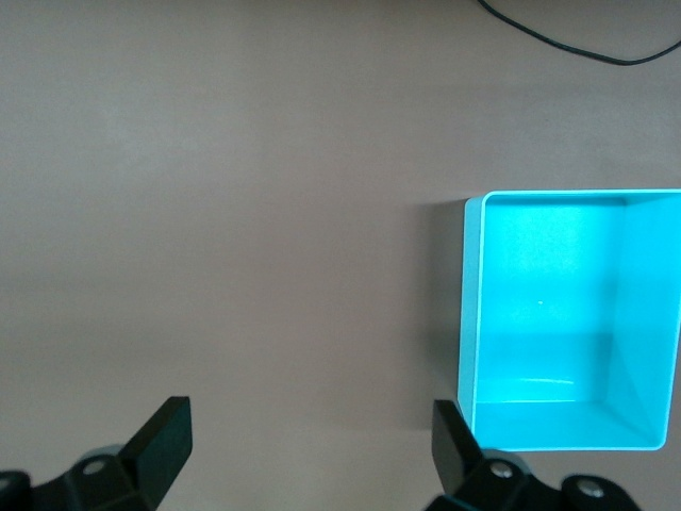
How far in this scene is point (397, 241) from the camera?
1.873ft

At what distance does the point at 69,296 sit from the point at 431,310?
0.517m

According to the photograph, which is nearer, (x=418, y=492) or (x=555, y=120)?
(x=555, y=120)

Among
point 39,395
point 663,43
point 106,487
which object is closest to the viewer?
point 106,487

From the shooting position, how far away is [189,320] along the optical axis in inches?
23.20

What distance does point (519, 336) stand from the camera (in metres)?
0.593

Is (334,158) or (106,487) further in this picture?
(334,158)

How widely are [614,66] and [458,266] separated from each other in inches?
12.97

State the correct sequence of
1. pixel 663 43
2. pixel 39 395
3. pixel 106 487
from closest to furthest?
1. pixel 106 487
2. pixel 663 43
3. pixel 39 395

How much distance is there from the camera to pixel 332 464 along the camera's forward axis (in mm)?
627

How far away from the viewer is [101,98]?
54.0 centimetres

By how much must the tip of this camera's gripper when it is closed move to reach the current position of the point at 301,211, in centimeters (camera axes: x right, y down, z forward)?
(-4.6, -12.2, 40.0)

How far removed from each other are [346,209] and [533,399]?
39.6 centimetres

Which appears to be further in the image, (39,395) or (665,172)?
(39,395)

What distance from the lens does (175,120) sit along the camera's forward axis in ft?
1.787

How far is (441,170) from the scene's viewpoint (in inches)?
21.88

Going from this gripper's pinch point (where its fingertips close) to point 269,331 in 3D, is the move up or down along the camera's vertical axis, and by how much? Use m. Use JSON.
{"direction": "down", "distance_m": 0.047}

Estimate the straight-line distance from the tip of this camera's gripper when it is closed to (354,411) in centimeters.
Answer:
48.1

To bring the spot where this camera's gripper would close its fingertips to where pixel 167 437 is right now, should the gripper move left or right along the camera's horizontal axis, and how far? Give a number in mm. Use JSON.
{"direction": "left", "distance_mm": 45}

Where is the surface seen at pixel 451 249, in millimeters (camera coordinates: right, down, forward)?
(151, -11, 573)

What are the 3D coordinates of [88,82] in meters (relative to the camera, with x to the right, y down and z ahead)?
(-0.335, -0.230, 0.537)

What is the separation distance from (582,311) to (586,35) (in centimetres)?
37.0

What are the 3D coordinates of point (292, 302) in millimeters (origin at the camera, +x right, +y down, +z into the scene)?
(-72, 65, 585)

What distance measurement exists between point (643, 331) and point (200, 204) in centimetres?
61.8

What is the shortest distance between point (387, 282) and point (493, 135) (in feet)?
0.798

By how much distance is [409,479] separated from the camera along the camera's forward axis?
631mm

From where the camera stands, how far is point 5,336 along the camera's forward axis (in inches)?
23.37
